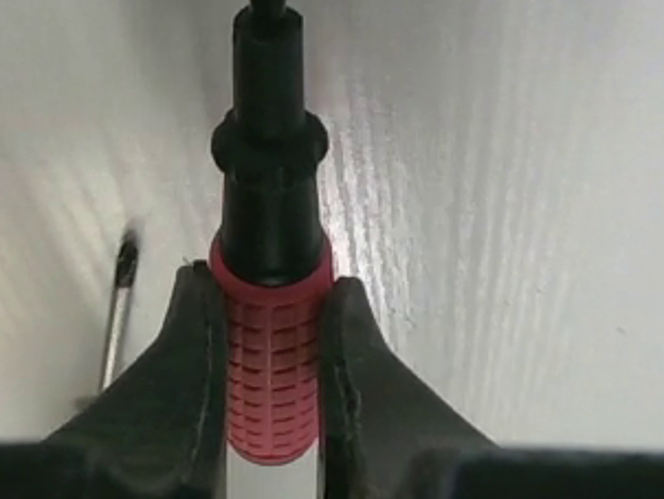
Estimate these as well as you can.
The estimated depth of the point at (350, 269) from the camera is 7.7 inches.
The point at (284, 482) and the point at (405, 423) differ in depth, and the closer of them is the point at (405, 423).
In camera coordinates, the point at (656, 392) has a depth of 9.4 inches.
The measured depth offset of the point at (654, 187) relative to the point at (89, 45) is 1.2 inches.
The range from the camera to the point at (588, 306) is 8.2 inches.
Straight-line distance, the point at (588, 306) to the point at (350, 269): 2.3 inches.
